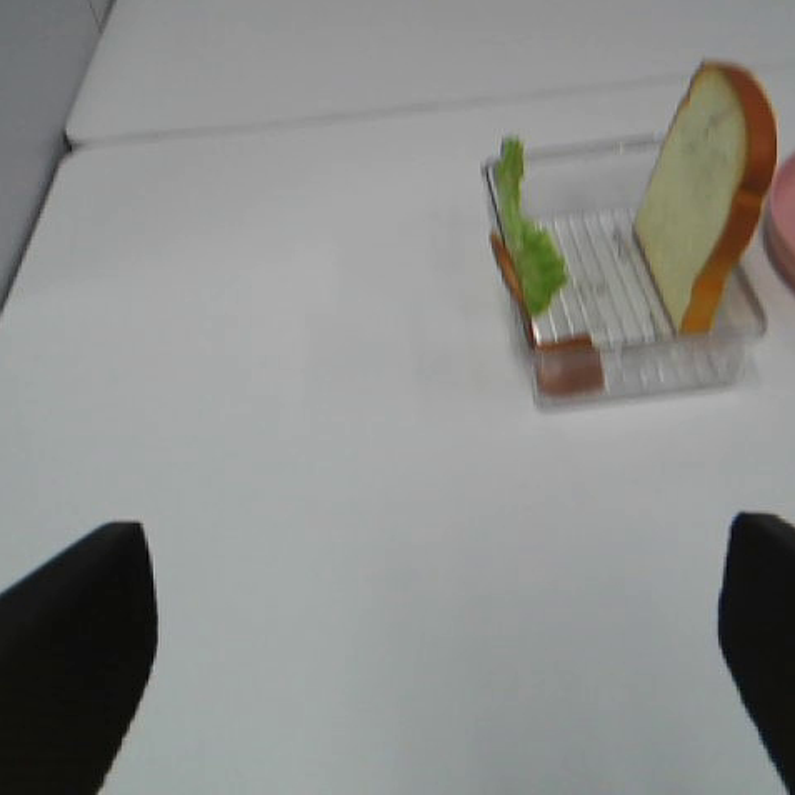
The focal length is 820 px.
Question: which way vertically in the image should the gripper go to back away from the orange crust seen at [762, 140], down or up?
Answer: down

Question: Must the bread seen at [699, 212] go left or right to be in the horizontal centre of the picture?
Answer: left

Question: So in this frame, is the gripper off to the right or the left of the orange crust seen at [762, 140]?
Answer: left

